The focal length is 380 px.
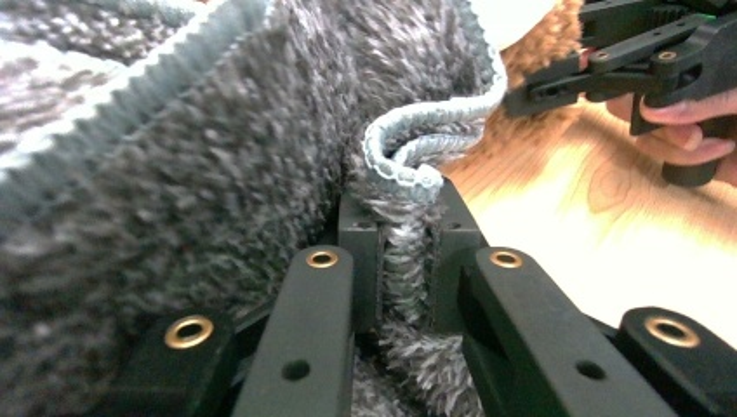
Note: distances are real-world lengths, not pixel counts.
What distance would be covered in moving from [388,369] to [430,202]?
4.3cm

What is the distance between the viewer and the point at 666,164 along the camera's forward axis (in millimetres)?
220

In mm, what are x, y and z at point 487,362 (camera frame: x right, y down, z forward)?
(23, 30, 72)

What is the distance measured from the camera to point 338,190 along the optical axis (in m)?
0.100

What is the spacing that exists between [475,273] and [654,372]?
31 mm

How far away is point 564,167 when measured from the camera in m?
0.228

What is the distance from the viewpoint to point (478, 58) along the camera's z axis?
0.105 meters

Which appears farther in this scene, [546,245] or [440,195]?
[546,245]

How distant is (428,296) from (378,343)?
0.018m

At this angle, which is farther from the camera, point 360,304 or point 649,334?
point 360,304

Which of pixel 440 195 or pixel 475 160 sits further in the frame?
pixel 475 160

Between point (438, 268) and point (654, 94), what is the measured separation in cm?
13.9

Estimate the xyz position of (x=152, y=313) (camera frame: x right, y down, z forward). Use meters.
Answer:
(-0.039, 0.019, 0.067)

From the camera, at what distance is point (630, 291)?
18.4 centimetres

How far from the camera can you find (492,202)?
0.202 m

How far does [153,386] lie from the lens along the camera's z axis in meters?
0.050

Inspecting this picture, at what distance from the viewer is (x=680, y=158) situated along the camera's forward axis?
0.203 m

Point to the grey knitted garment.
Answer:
(226, 138)
